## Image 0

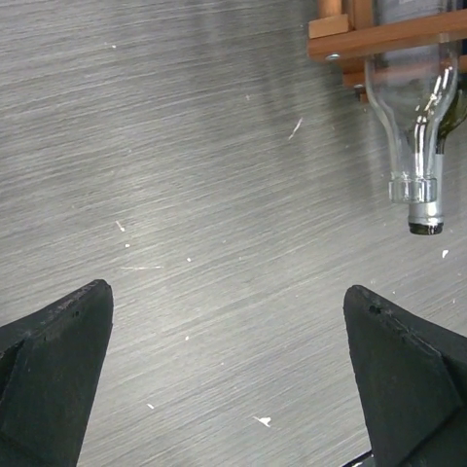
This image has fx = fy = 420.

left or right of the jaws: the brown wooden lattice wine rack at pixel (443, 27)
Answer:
right
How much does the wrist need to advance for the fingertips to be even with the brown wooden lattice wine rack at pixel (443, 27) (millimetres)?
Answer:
119 millimetres
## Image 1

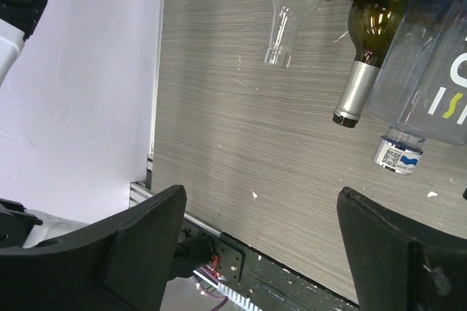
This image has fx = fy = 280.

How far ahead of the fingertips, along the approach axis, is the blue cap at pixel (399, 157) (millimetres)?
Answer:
56 millimetres
